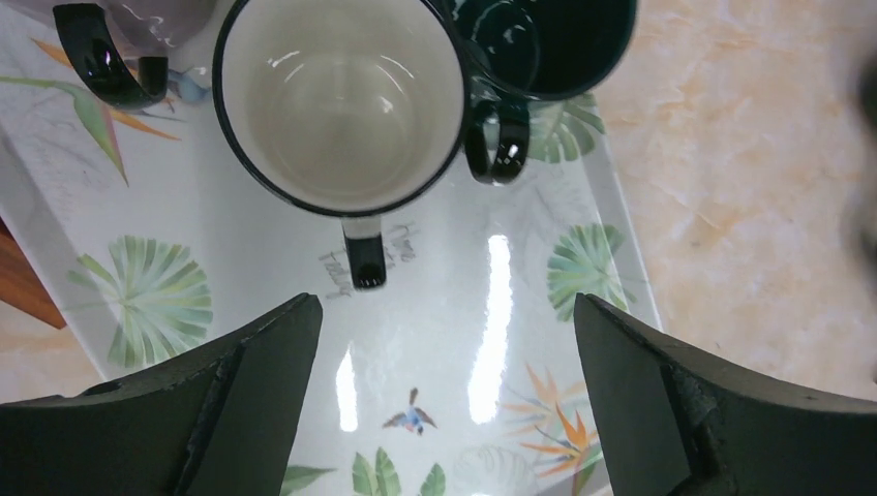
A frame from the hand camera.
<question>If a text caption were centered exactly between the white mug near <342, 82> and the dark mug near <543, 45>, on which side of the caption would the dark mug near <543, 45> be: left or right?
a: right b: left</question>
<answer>a</answer>
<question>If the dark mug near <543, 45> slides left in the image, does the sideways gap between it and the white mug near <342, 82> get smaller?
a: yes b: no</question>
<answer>a</answer>
